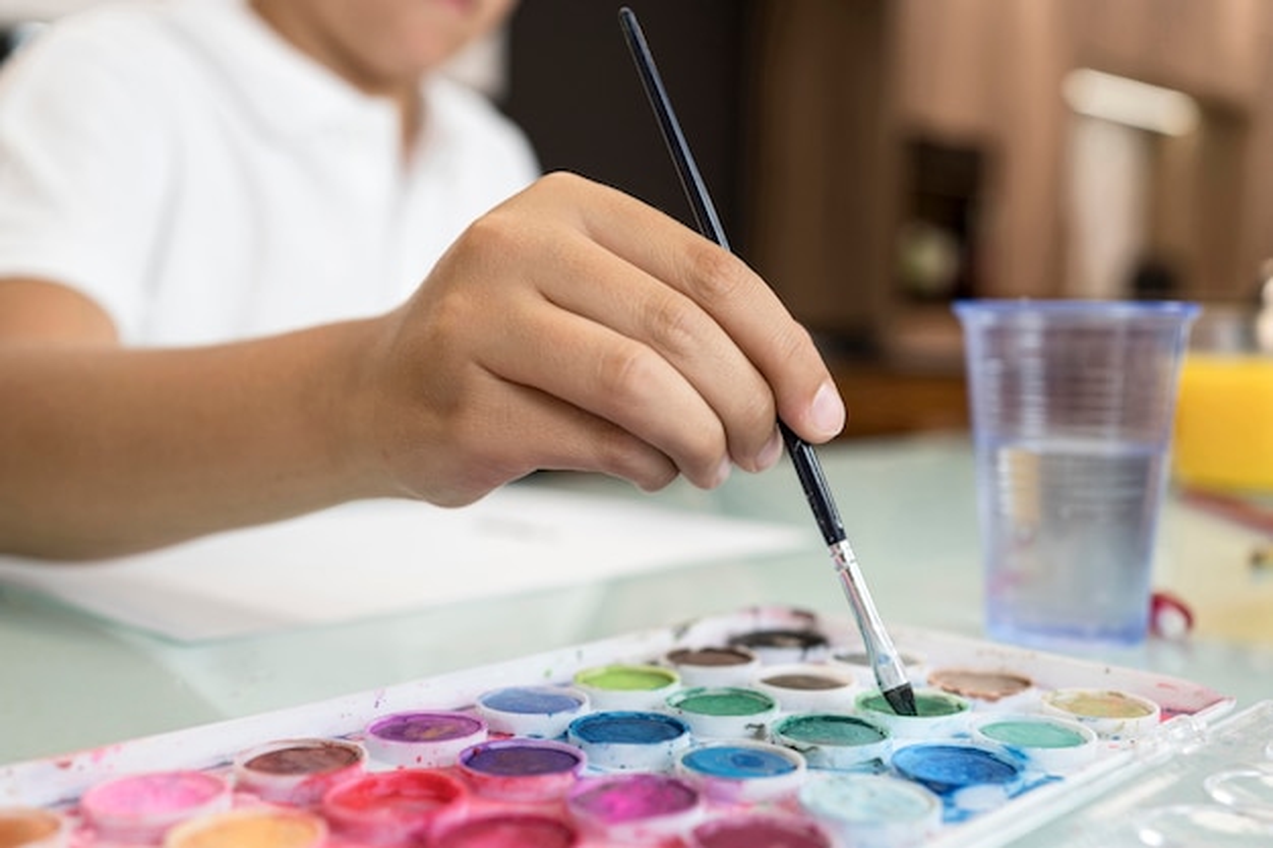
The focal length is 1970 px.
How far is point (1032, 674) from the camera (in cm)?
47.3
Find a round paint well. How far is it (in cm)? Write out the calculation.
Location: (151, 804)
Edge pixels: (84, 816), (228, 790)
Size in the image = √((228 - 84)² + (816 - 790)²) = 146 px
Physical size ≈ 2.8 cm
Distance = focal length · physical size / size in the image = 1970 · 2.8 / 146 = 37.8 cm
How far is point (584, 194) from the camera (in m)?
0.464
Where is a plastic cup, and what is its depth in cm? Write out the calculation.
Location: (1072, 462)
Edge pixels: (1060, 649), (1076, 304)
Size in the image = √((1076 - 1060)² + (649 - 304)²) = 345 px
Physical size ≈ 9.5 cm
Distance = focal length · physical size / size in the image = 1970 · 9.5 / 345 = 54.2 cm
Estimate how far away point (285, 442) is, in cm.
52.6
